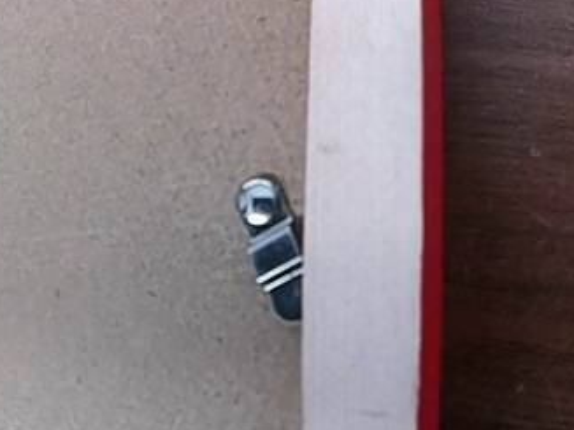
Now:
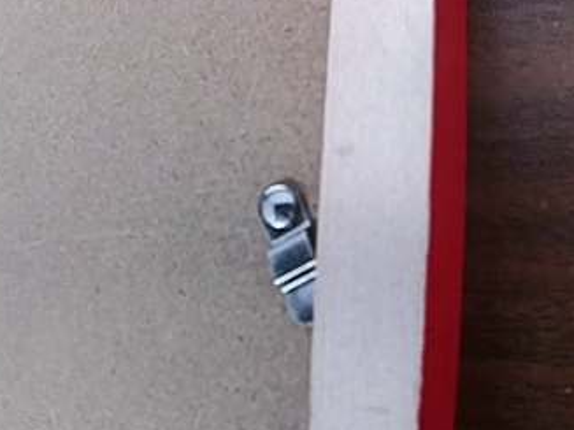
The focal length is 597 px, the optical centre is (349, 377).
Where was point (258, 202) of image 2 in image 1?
moved
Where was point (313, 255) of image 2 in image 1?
moved
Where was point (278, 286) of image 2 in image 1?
moved
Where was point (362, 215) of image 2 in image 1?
moved
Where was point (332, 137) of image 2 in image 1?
moved
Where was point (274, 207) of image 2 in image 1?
moved
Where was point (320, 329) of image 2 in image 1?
moved
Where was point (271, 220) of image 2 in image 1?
moved
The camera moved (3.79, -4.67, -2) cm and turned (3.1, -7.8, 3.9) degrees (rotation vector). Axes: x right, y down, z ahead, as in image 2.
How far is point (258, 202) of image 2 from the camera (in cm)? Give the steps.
In image 1: it moved, so can't triangulate
Depth ≈ 9.7 cm
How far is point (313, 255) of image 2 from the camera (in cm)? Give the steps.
In image 1: it moved, so can't triangulate
Depth ≈ 8.8 cm
